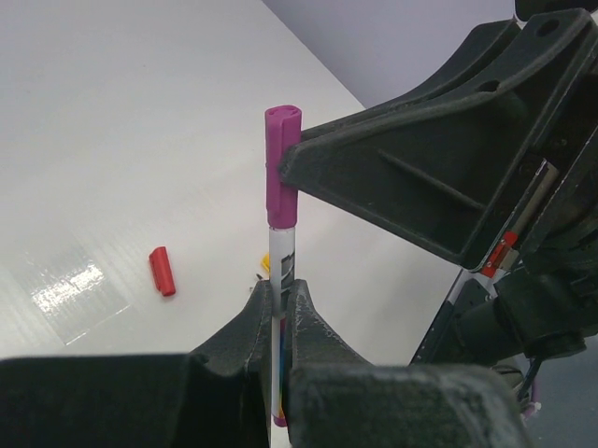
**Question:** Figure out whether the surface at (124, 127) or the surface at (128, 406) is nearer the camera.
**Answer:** The surface at (128, 406)

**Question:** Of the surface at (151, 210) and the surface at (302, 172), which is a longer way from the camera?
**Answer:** The surface at (151, 210)

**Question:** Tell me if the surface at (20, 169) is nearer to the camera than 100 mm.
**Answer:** No

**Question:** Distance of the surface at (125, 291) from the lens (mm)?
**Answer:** 281 mm

